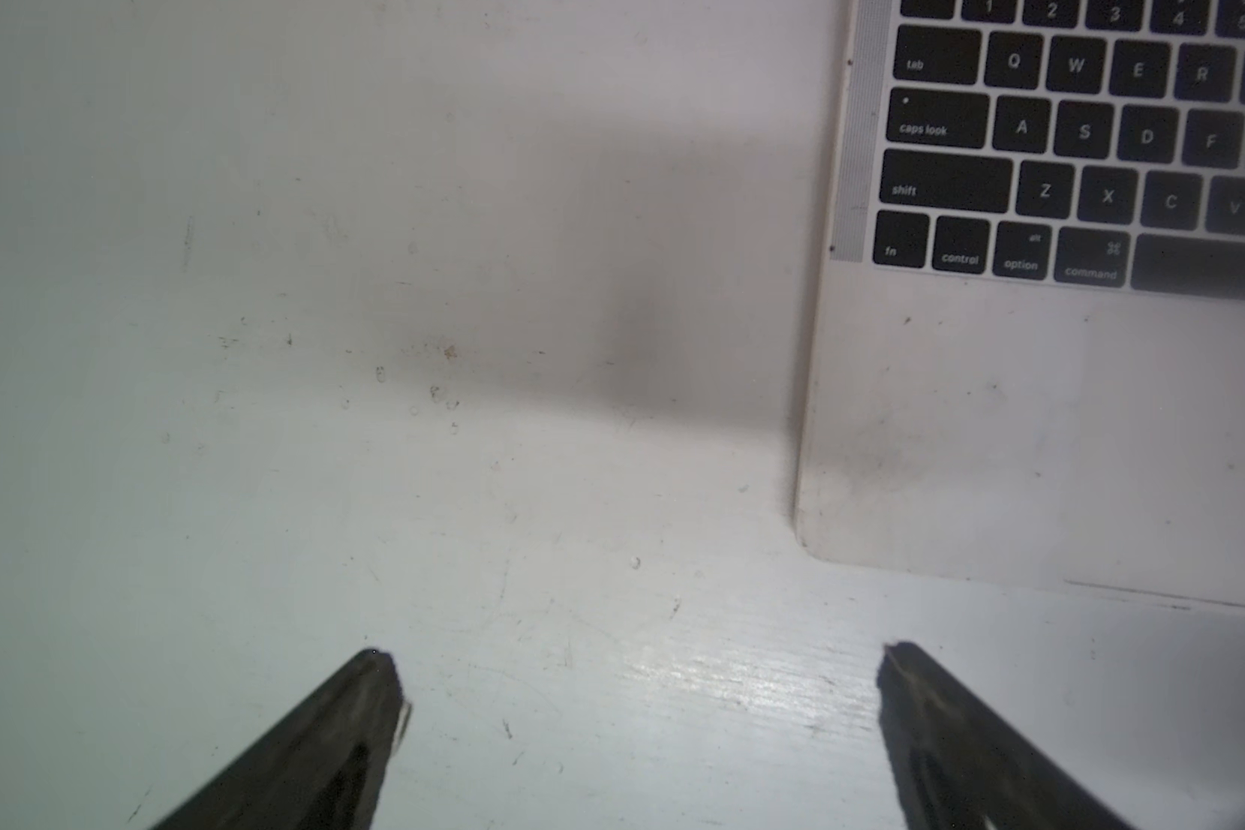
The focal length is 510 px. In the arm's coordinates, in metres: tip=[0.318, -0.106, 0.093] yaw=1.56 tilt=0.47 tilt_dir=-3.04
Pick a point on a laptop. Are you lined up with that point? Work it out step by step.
Laptop: at (1091, 368)
Spot straight below the gripper: (655, 535)
Offset right in the picture ≈ 0.138 m
Offset up in the picture ≈ 0.053 m
Picture right, in the arm's axes = (cos(yaw), sin(yaw)) = (cos(1.56), sin(1.56)) = (0.011, 1.000)
Picture up, in the arm's axes = (-sin(yaw), cos(yaw)) = (-1.000, 0.011)
Move = offset right × picture right + offset up × picture up = 0.138 × (0.011, 1.000) + 0.053 × (-1.000, 0.011) = (-0.051, 0.139) m
Target = tip + move = (0.318, -0.106) + (-0.051, 0.139) = (0.267, 0.033) m
Distance to move = √((-0.051)² + 0.139²) = 0.148 m
Lined up (within 0.02 m)? 0.148 ≥ 0.02, so no
